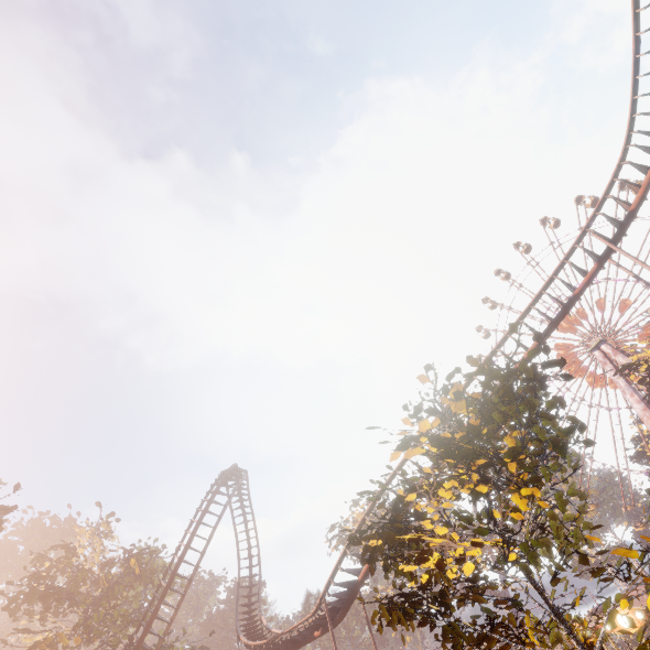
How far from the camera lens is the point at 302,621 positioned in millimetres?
21791

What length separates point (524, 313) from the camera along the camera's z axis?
17585 mm

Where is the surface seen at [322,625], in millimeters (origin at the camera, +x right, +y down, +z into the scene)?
(-160, 18582, 21491)

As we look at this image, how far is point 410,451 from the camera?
4.87 meters

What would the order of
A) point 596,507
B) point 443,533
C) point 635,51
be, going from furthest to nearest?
1. point 596,507
2. point 635,51
3. point 443,533

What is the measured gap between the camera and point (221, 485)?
98.8ft

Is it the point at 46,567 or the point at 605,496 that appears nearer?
the point at 46,567

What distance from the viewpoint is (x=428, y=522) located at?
448 cm

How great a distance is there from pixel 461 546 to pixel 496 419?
1710mm

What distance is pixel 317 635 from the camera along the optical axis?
71.9 feet

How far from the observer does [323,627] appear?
21411 millimetres

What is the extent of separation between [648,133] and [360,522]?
75.9 ft

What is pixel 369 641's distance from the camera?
74.9m

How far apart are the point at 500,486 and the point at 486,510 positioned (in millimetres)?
423

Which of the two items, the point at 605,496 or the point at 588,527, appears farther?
the point at 605,496

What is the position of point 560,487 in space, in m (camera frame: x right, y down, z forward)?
(48.07, 33.26, 71.28)

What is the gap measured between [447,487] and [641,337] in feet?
178

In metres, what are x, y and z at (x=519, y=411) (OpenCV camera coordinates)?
(2.70, 1.20, 4.85)

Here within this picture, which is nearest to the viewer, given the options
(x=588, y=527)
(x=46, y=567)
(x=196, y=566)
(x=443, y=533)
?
(x=443, y=533)

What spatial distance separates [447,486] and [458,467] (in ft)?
1.74

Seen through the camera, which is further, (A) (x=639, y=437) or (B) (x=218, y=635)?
(B) (x=218, y=635)

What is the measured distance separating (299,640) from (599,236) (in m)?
29.1

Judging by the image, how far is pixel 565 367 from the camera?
170 ft
